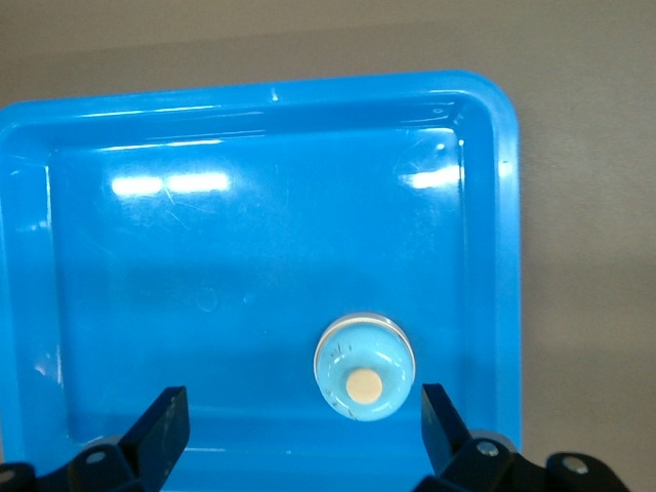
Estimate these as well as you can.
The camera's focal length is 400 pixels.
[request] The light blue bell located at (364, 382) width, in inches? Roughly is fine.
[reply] The light blue bell located at (364, 382): about 2 in.
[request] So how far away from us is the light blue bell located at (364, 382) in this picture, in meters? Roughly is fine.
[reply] The light blue bell located at (364, 382) sits about 0.22 m away.
